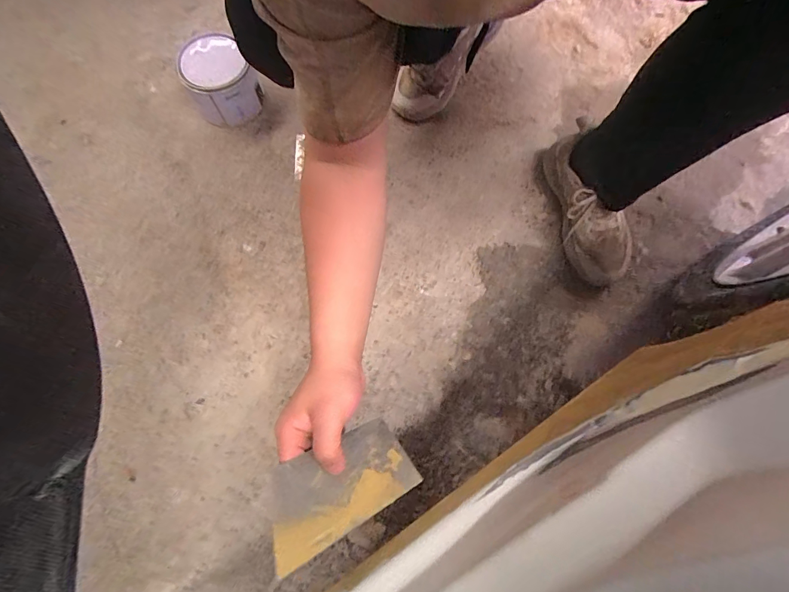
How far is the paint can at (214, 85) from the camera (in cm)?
71.3
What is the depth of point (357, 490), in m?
0.332
